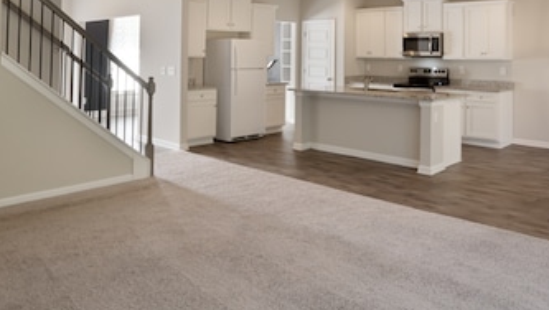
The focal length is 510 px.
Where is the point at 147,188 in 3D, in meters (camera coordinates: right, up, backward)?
(-1.31, -0.34, -5.37)

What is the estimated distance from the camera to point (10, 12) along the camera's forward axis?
499 centimetres

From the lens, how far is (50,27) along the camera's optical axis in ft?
17.6

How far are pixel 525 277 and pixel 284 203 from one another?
2.18 meters

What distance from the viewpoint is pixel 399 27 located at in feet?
29.1

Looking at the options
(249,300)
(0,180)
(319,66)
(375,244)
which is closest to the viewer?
(249,300)

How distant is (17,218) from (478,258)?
368 cm

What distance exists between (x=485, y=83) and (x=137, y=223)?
619cm

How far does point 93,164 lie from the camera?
520 centimetres

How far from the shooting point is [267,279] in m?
3.23

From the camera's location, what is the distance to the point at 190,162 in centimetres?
659

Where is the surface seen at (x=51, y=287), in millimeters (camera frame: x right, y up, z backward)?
(-1317, -778, -3140)

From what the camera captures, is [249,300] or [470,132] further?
[470,132]

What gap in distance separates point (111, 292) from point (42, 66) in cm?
325

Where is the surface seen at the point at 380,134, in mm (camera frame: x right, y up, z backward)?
(1369, 276, -6619)

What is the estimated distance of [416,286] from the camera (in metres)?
3.14

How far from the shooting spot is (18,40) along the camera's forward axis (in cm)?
488

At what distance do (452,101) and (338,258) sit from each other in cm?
351

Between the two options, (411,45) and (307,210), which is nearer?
(307,210)

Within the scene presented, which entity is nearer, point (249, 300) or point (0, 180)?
point (249, 300)

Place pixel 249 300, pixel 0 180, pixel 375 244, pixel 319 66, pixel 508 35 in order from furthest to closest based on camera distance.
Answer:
pixel 319 66, pixel 508 35, pixel 0 180, pixel 375 244, pixel 249 300

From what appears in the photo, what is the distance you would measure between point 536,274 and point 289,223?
1.84 meters

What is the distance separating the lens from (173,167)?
629cm
